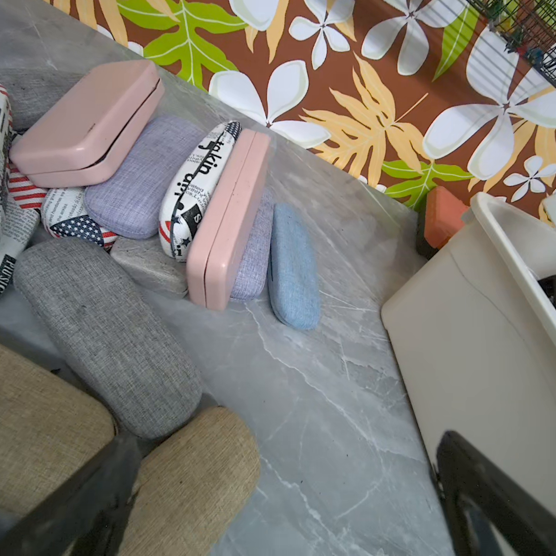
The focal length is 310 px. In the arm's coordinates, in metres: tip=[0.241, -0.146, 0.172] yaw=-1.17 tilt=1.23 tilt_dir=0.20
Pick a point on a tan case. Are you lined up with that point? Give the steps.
Tan case: at (194, 462)
Where the gripper would land, going straight down: (177, 502)
Offset right in the image ~ 0.006 m
Offset up in the image ~ 0.020 m
Image right, in the arm's axes = (cos(yaw), sin(yaw)) = (cos(-1.17), sin(-1.17)) = (0.390, -0.921)
Image up, in the arm's axes = (-sin(yaw), cos(yaw)) = (0.921, 0.390)
Move = offset right * image right + offset up * image up = 0.006 * (0.390, -0.921) + 0.020 * (0.921, 0.390) = (0.021, 0.002) m
Goal = tip + move = (0.241, -0.146) + (0.021, 0.002) = (0.262, -0.144) m
Distance to move = sqrt(0.021**2 + 0.002**2) = 0.021 m
Lined up (within 0.02 m)? 0.021 >= 0.02, so no
